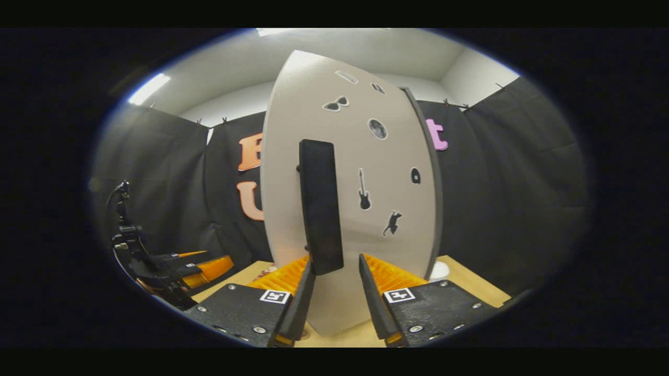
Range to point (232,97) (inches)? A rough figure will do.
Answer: It's about 54 in away.
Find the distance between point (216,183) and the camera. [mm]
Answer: It's 902 mm away.
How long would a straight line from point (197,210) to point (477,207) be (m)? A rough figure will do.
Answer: Somewhere around 1.88 m.
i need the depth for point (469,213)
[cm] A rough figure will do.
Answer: Estimated at 83 cm.
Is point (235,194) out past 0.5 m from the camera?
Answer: yes
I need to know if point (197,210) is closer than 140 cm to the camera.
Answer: yes
